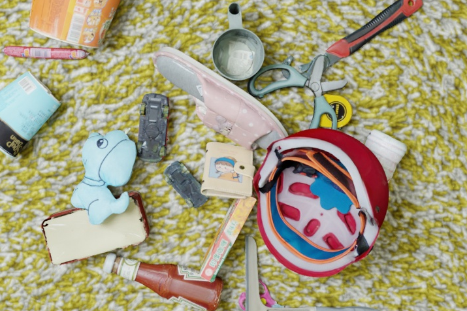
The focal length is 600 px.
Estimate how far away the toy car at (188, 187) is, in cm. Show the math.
Opposite edges: (168, 165), (202, 204)
True size ~ 9.0 cm
Apparent size = sqrt((202 - 168)**2 + (204 - 165)**2) = 52 px
Depth = focal length * true size / apparent size = 600 * 9.0 / 52 = 103.8 cm
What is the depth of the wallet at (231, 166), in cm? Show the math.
Opposite edges: (227, 143), (227, 198)
True size ~ 9.1 cm
Apparent size = 198 - 143 = 55 px
Depth = focal length * true size / apparent size = 600 * 9.1 / 55 = 99.3 cm
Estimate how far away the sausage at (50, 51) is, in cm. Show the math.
Opposite edges: (2, 50), (88, 54)
True size ~ 14.8 cm
Apparent size = sqrt((88 - 2)**2 + (54 - 50)**2) = 86 px
Depth = focal length * true size / apparent size = 600 * 14.8 / 86 = 103.3 cm
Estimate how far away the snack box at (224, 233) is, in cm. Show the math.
Opposite edges: (247, 197), (203, 278)
True size ~ 15.6 cm
Apparent size = sqrt((247 - 203)**2 + (278 - 197)**2) = 92 px
Depth = focal length * true size / apparent size = 600 * 15.6 / 92 = 101.7 cm
